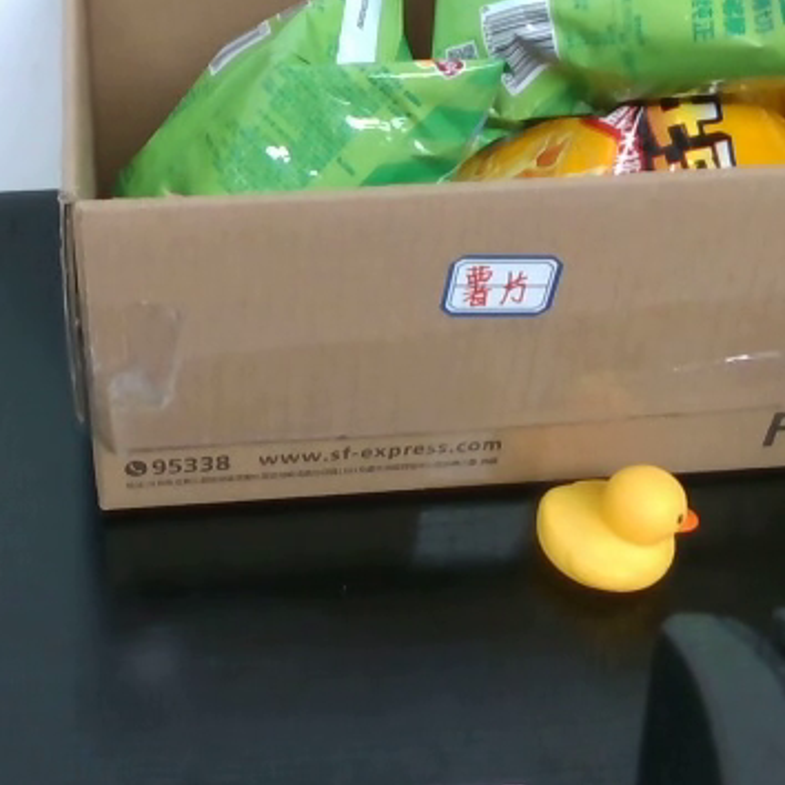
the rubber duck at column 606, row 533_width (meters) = 0.054
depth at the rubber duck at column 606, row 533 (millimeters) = 494
